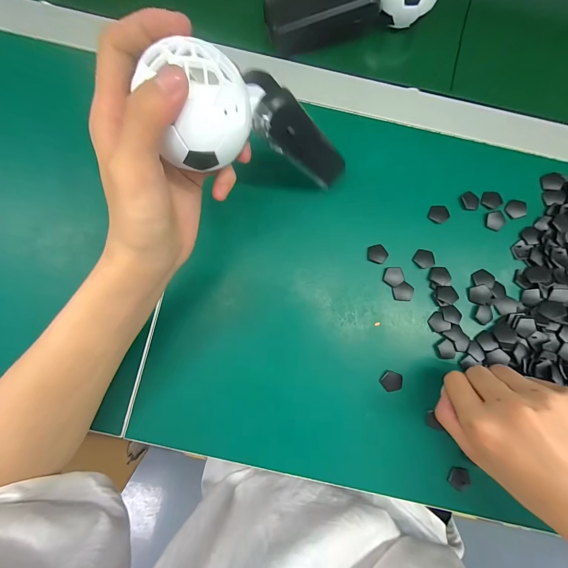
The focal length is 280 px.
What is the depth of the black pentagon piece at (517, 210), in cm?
27.6
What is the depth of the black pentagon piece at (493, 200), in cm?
27.7
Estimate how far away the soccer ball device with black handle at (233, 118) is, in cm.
19.3
